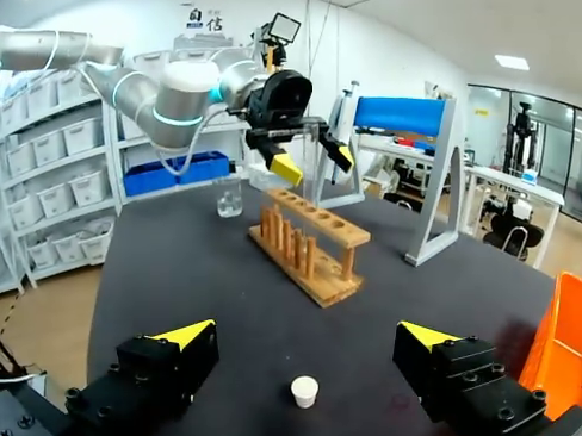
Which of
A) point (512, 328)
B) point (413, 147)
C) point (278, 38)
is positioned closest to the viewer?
point (512, 328)

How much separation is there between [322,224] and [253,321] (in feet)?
0.477

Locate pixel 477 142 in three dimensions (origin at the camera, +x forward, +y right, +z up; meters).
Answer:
(4.475, 4.267, 1.870)

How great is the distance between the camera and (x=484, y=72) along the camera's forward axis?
3629 mm

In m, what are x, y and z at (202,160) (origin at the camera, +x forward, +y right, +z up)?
(2.160, -0.811, 0.534)

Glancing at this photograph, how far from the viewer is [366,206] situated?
61.6cm

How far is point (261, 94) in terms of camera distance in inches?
13.06

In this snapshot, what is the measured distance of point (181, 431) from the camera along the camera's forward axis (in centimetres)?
13.8

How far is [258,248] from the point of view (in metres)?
0.434

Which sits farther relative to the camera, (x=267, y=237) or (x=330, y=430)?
(x=267, y=237)

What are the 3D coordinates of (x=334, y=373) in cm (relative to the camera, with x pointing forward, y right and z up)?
(20.1, 3.9, -14.6)

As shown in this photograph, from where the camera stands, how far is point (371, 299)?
0.298 metres

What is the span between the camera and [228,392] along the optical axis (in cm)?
18.3

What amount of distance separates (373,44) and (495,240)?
3165 mm

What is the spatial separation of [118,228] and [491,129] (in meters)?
6.421

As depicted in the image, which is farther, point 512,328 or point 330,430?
point 512,328

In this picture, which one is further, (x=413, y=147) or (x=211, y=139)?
(x=211, y=139)

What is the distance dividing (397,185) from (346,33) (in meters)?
2.210

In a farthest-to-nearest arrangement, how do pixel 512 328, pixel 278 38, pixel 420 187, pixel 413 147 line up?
pixel 420 187, pixel 413 147, pixel 278 38, pixel 512 328

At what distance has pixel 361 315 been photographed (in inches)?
10.81

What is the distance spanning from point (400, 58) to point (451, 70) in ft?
6.110

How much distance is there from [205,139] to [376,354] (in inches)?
96.47

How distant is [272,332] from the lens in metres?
0.255
